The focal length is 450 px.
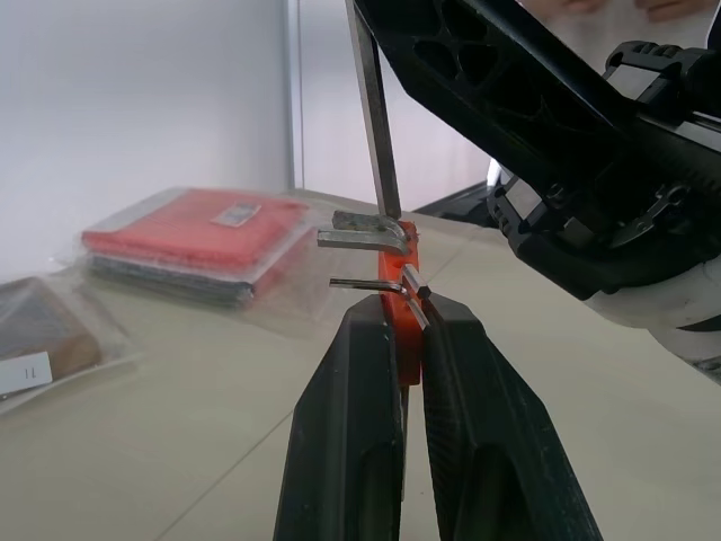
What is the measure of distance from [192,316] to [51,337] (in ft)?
0.384

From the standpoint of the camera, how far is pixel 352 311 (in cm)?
8.3

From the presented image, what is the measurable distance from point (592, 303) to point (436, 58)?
3.26 inches

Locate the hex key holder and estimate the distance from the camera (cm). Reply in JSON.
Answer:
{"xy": [401, 304], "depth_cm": 8.8}

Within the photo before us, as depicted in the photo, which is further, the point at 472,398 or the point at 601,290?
the point at 601,290

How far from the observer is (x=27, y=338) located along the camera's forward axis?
1.193ft

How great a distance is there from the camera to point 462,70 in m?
0.084

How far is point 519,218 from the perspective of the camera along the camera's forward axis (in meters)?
0.113

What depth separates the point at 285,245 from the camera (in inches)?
19.88

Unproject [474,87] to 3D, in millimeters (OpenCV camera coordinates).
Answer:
(22, -36, 85)

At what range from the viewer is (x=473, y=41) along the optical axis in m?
0.081

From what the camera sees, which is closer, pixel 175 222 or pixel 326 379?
pixel 326 379

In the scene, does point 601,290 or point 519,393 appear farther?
point 601,290

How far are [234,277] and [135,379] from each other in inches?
5.22

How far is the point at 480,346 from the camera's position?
0.072 meters

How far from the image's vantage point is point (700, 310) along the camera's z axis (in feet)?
0.346

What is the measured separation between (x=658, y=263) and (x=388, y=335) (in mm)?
75

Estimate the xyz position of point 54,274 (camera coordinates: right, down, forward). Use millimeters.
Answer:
(-339, -1, 491)
